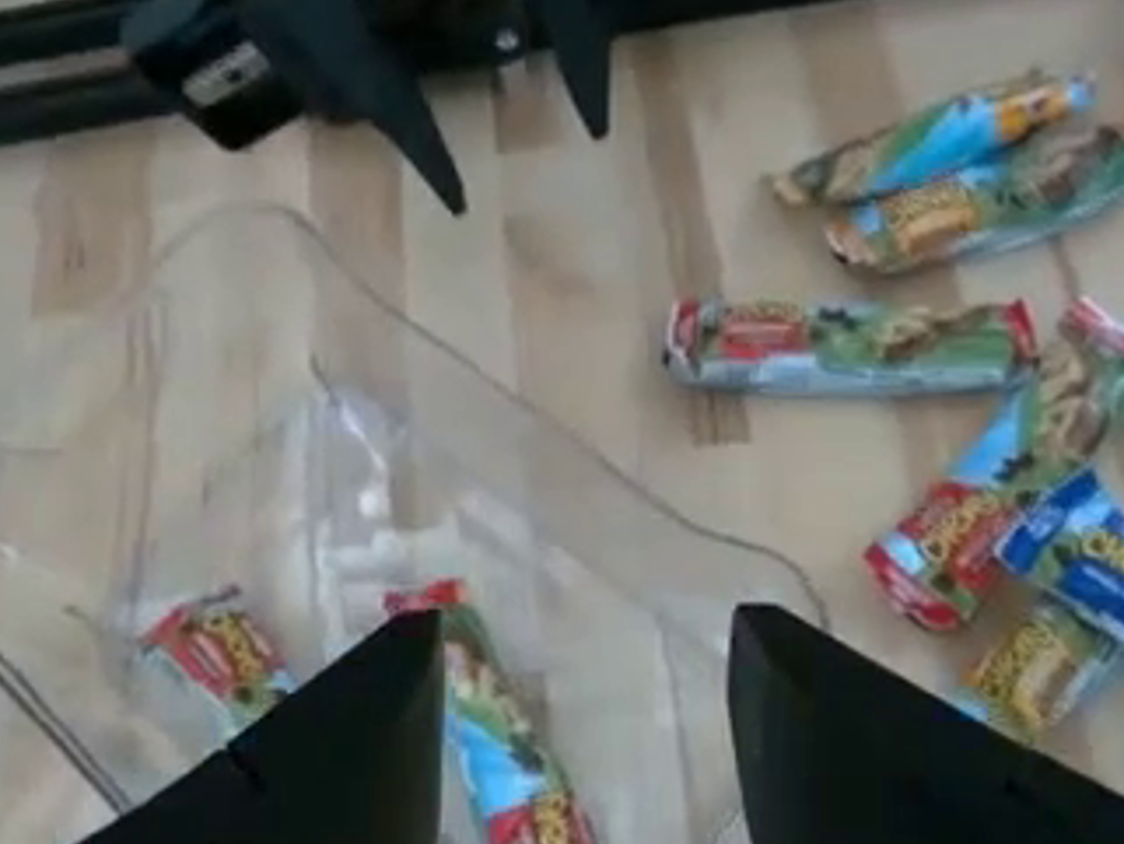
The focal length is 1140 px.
How wide is the wrapper @ (768, 348), for grasping purposes? Approx. 3.6 centimetres.
Estimate depth: the wrapper @ (768, 348). Approx. 42.4 centimetres.
how long the wrapper @ (768, 348) is? Approx. 13.3 centimetres.
